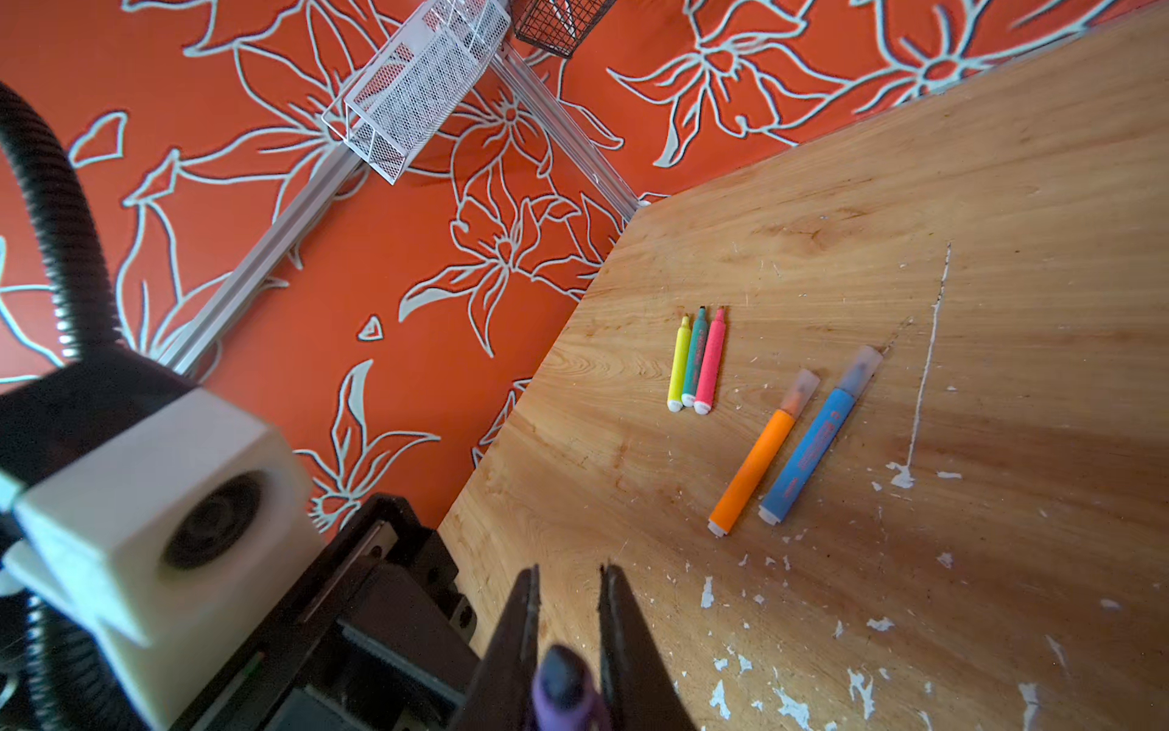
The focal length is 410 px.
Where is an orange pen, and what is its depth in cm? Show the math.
Position in the image: (769, 443)
Edges: (714, 532), (812, 373)
Size in the image = sqrt((812 - 714)^2 + (532 - 373)^2) = 187 px
Actual size ≈ 13.5 cm
Distance = focal length * actual size / size in the image = 410 * 13.5 / 187 = 29.6 cm
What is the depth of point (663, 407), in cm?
43.1
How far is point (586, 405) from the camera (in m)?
0.547
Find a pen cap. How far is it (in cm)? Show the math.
Position in the image: (862, 369)
Edges: (847, 392), (874, 349)
Size in the image = sqrt((874 - 847)^2 + (392 - 349)^2) = 51 px
Actual size ≈ 3.5 cm
Distance = focal length * actual size / size in the image = 410 * 3.5 / 51 = 28.1 cm
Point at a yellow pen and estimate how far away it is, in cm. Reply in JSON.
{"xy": [684, 331], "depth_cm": 45.5}
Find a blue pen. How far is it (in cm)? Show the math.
Position in the image: (842, 399)
Edges: (766, 521), (873, 348)
Size in the image = sqrt((873 - 766)^2 + (521 - 348)^2) = 203 px
Actual size ≈ 13.6 cm
Distance = focal length * actual size / size in the image = 410 * 13.6 / 203 = 27.5 cm
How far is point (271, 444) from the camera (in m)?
0.090
